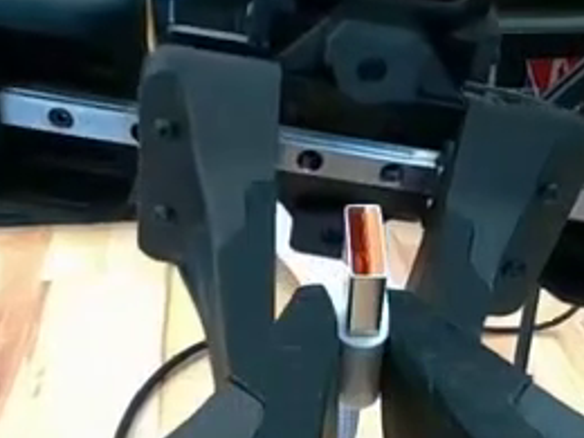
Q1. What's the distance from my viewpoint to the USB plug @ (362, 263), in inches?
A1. 3.9 in.

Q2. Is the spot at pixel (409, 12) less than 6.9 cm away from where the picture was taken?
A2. No.

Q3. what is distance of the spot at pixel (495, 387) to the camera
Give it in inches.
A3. 2.9 in.

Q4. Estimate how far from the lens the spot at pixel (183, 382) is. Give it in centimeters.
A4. 44.2 cm.

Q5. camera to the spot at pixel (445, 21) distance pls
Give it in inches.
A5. 6.6 in.

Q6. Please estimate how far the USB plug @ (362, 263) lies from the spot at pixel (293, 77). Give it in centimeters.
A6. 8.0 cm.

